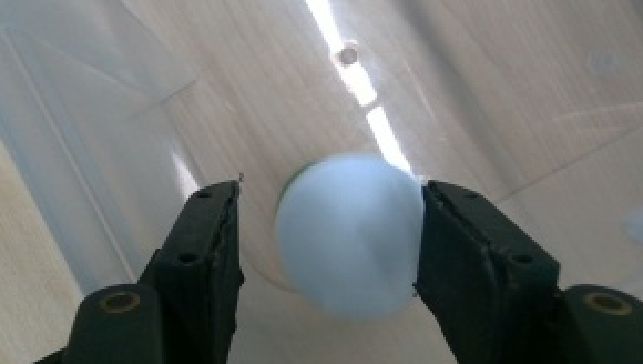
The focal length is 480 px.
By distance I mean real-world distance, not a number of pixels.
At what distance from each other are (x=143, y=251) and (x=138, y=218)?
0.041 ft

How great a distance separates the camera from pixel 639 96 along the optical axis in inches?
7.13

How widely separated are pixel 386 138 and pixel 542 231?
6.6 centimetres

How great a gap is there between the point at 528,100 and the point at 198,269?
0.490 ft

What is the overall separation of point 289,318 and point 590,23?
0.153 metres

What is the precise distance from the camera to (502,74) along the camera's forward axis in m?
0.179

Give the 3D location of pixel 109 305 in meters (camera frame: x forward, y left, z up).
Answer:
(0.065, 0.030, -0.017)

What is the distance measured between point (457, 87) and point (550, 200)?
53 mm

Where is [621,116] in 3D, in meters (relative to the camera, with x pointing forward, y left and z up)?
(0.181, -0.108, 0.024)

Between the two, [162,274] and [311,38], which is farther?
[311,38]

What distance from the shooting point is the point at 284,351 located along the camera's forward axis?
177 mm

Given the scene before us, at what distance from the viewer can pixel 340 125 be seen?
0.176 m

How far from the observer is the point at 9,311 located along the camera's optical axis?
0.565 ft

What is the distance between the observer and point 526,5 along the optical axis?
17.9 centimetres

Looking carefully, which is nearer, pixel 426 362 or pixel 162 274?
pixel 162 274

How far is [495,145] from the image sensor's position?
17.9 cm

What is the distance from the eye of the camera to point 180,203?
17.4cm

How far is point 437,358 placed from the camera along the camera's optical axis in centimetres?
17.9

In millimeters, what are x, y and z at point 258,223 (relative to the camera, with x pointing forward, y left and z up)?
(176, 23, -15)

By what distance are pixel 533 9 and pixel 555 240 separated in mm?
84

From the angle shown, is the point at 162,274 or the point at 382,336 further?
the point at 382,336
